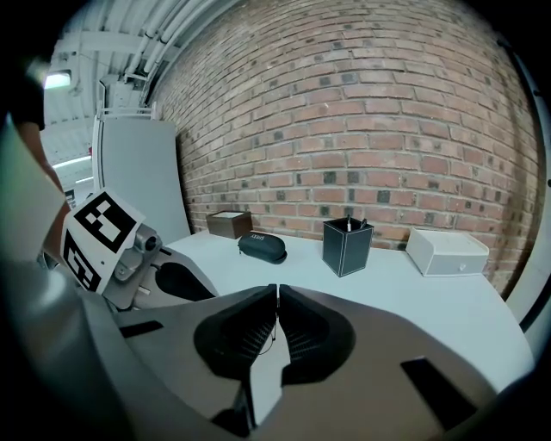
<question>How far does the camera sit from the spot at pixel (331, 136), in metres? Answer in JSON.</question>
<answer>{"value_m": 0.366}</answer>
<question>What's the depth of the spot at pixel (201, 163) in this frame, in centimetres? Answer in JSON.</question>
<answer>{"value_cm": 69.9}</answer>
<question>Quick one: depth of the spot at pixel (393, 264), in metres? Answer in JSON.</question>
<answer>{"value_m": 0.282}</answer>
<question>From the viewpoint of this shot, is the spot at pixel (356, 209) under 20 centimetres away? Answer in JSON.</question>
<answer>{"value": false}</answer>
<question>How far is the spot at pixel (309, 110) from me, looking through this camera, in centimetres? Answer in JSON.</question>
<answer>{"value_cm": 36.5}</answer>
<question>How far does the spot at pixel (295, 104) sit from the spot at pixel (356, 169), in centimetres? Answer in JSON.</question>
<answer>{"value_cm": 32.0}</answer>
